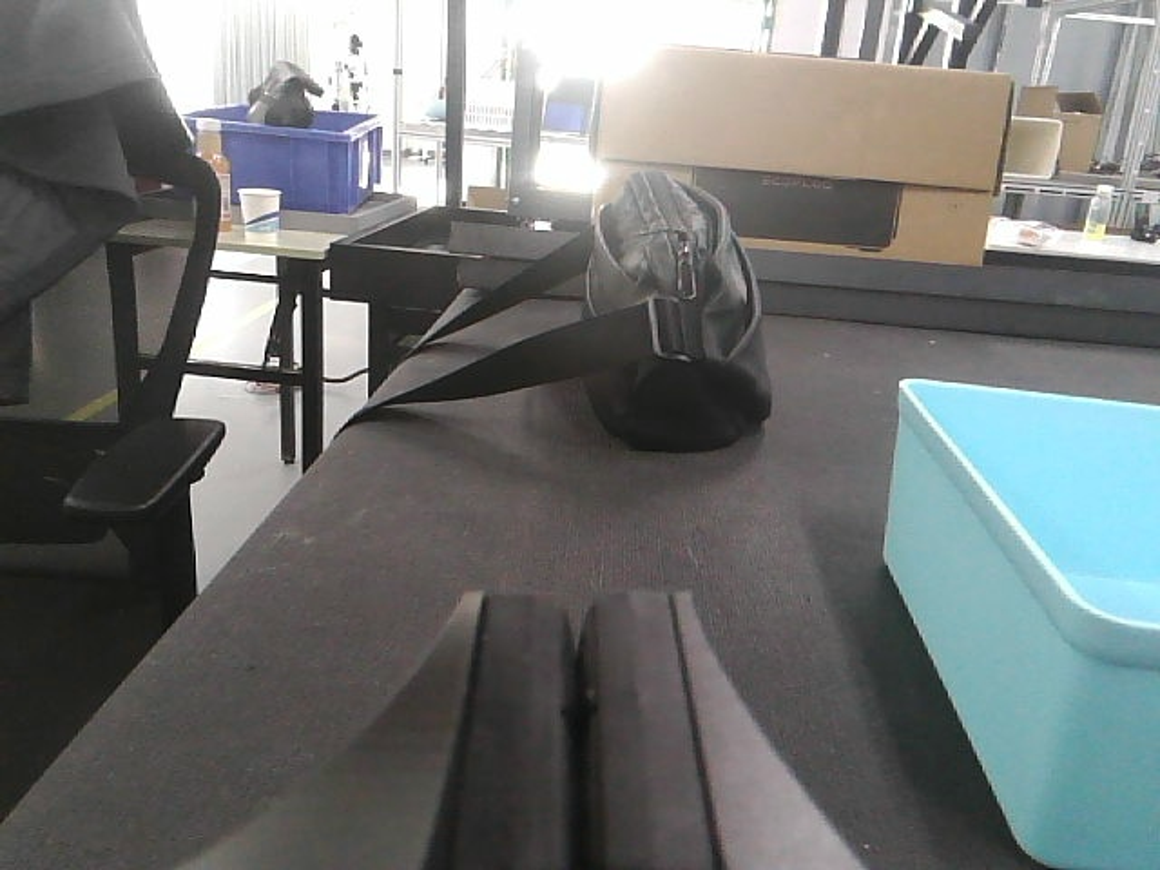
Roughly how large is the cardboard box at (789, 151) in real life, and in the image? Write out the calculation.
Physical size ~ 49.1 cm
Endpoints: (595, 135), (999, 170)
Size in pixels = sqrt((999 - 595)**2 + (170 - 135)**2) = 406 px
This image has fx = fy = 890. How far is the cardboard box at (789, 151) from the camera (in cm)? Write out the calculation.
Depth = focal length * physical size / size in pixels = 890 * 49.1 / 406 = 107.6 cm
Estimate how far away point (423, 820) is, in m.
0.070
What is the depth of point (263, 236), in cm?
168.6
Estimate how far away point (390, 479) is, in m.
0.551
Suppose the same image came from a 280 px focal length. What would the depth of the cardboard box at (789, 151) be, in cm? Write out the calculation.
Depth = focal length * physical size / size in pixels = 280 * 49.1 / 406 = 33.9 cm
